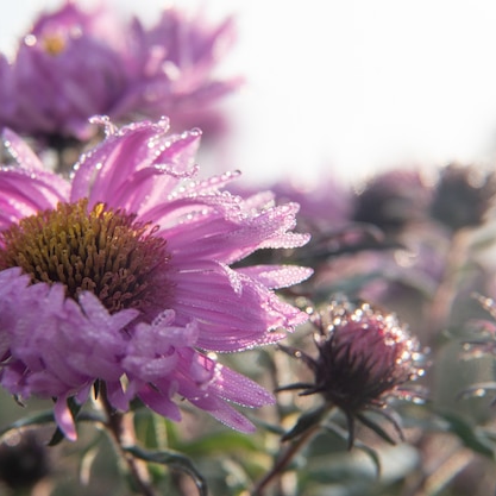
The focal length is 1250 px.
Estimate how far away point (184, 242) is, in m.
0.12
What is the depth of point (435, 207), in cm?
16.1
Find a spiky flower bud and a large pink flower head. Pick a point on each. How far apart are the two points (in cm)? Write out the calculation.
Spiky flower bud: pixel (362, 360), depth: about 11.1 cm
Large pink flower head: pixel (96, 277), depth: about 11.4 cm
Difference in the image plane: about 2.5 cm
Depth difference = 11.4 - 11.1 = 0.3 cm
Straight-line distance = sqrt(difference in the image plane^2 + depth difference^2) = sqrt(2.5^2 + 0.3^2) = 2.5 cm
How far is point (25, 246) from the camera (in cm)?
11.4
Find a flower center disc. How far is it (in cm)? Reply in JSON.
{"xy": [87, 253], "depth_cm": 11.6}
